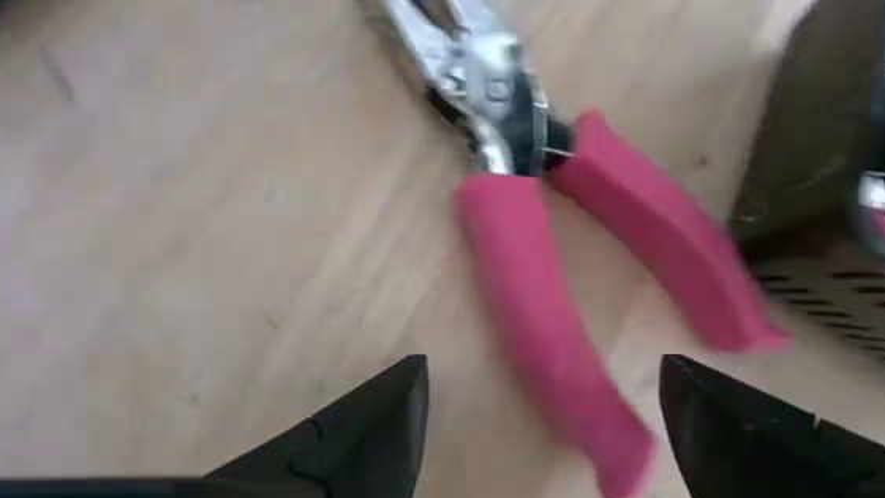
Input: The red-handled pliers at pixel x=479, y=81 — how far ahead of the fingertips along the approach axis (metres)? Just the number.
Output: 0.033
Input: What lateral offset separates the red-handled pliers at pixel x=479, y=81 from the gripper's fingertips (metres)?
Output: 0.015 to the left
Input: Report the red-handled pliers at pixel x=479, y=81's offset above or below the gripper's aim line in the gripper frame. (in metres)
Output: 0.058 up
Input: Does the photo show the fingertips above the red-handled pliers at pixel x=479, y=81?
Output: no
